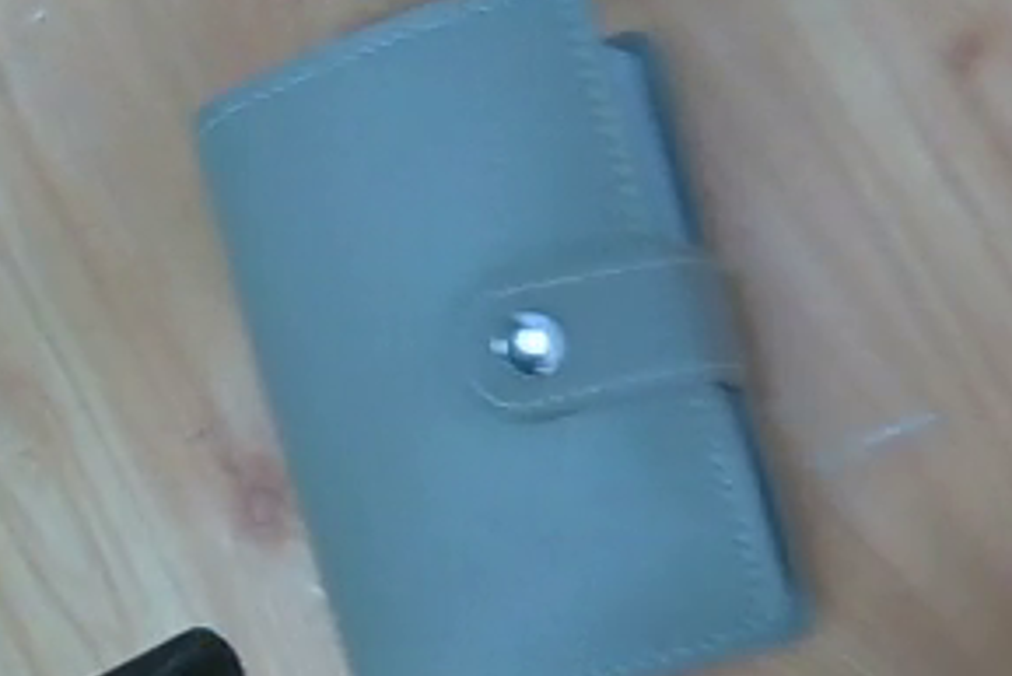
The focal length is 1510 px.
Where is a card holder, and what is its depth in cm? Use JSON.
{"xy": [477, 278], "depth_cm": 21.9}
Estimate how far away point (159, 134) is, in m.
0.261
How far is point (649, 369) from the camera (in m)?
0.218
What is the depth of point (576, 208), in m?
0.218
